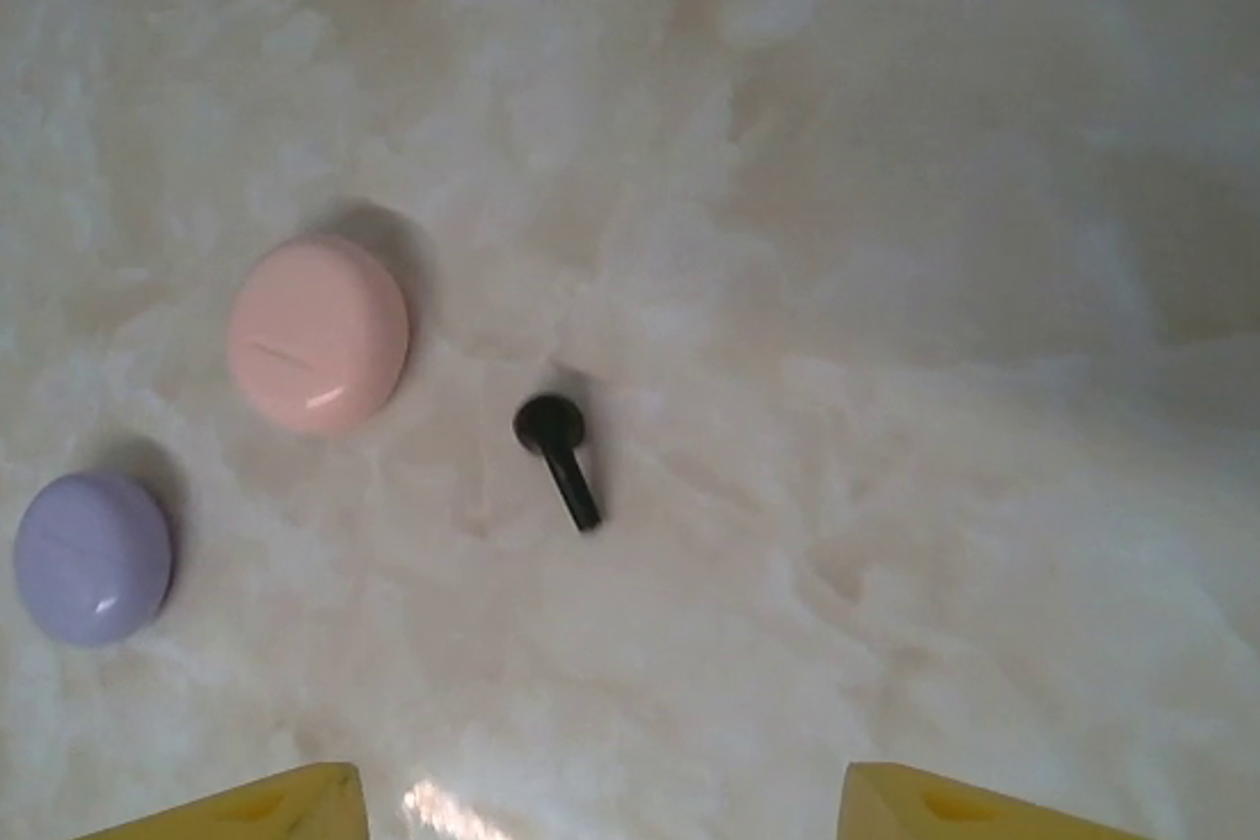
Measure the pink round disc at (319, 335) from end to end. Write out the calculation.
Actual span ≈ 4.7 cm
Opposite edges: (319, 239), (319, 433)
Apparent span = 433 − 239 = 194 px
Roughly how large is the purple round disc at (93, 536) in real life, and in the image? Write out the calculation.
Actual span ≈ 4.7 cm
Opposite edges: (93, 472), (93, 644)
Apparent span = 644 − 472 = 172 px
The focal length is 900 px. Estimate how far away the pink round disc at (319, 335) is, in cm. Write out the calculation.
Distance from the camera = focal length × actual span ÷ apparent span = 900 × 4.7 ÷ 194 = 21.8 cm
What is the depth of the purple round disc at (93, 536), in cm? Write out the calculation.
Distance from the camera = focal length × actual span ÷ apparent span = 900 × 4.7 ÷ 172 = 24.6 cm
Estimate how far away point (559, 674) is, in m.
0.207
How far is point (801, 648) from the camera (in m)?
0.186
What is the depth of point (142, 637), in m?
0.259
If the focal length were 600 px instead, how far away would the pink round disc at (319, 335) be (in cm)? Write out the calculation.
Distance from the camera = focal length × actual span ÷ apparent span = 600 × 4.7 ÷ 194 = 14.5 cm
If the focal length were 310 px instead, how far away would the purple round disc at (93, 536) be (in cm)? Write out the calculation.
Distance from the camera = focal length × actual span ÷ apparent span = 310 × 4.7 ÷ 172 = 8.5 cm
